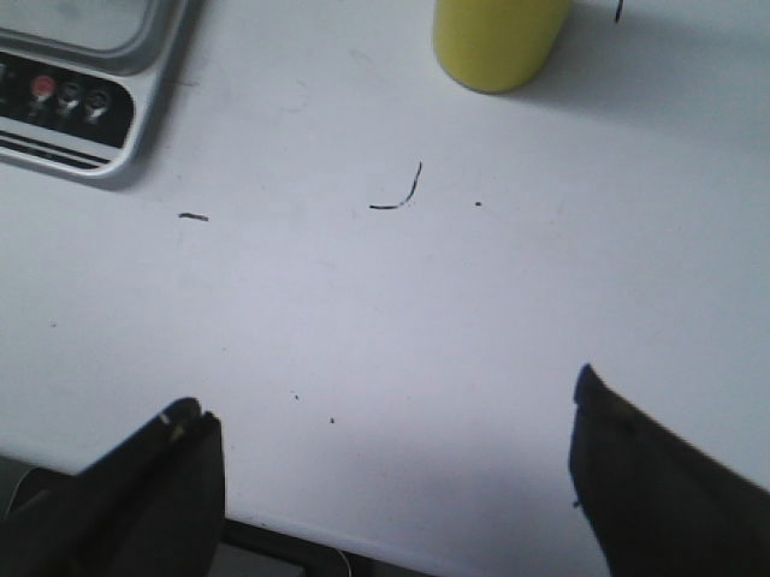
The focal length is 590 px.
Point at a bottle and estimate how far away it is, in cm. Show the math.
Pixel: (493, 45)
Endpoints: (433, 46), (551, 46)
Apparent size = 551 - 433 = 118 px
Real size: about 5.8 cm
Depth = focal length * real size / apparent size = 590 * 5.8 / 118 = 29.0 cm
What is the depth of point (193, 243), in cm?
30.6
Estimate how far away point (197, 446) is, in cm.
10.3
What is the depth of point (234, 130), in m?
0.318
